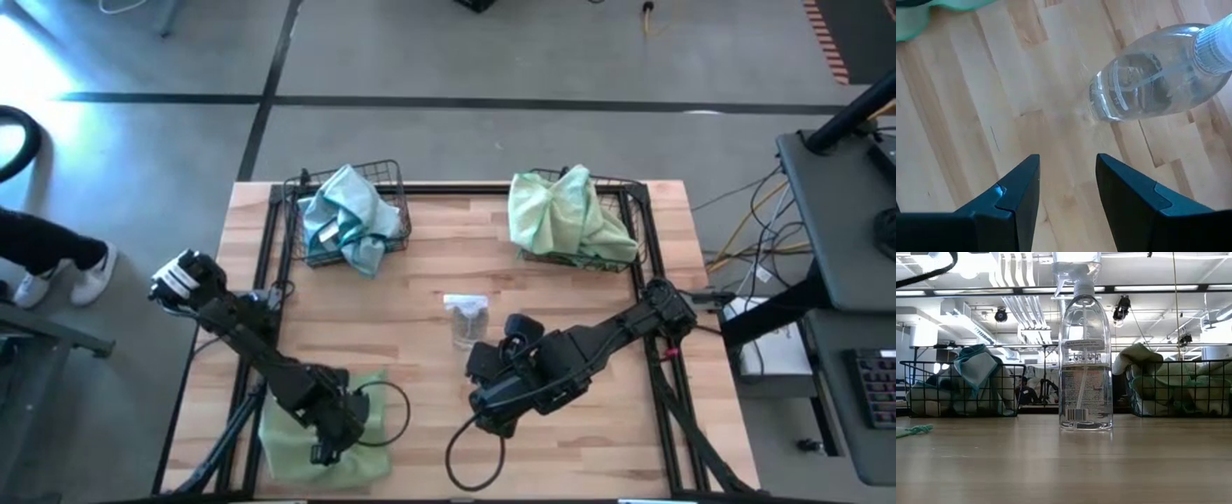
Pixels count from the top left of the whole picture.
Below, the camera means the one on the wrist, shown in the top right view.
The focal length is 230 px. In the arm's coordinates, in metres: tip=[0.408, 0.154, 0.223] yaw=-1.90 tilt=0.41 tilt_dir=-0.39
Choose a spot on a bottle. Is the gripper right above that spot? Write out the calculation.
Bottle: pixel (1160, 78)
Where the gripper would land: (1056, 148)
Offset right in the picture ~ 0.075 m
Offset up in the picture ~ 0.059 m
Picture right, in the arm's axes = (cos(yaw), sin(yaw)) = (cos(-1.90), sin(-1.90)) = (-0.323, -0.946)
Picture up, in the arm's axes = (-sin(yaw), cos(yaw)) = (0.946, -0.323)
Move = offset right * picture right + offset up * picture up = 0.075 * (-0.323, -0.946) + 0.059 * (0.946, -0.323) = (0.032, -0.090) m
Target = tip + move = (0.408, 0.154) + (0.032, -0.090) = (0.440, 0.064) m
Distance to move = sqrt(0.032**2 + (-0.090)**2) = 0.096 m
Lined up (within 0.02 m)? 0.096 >= 0.02, so no
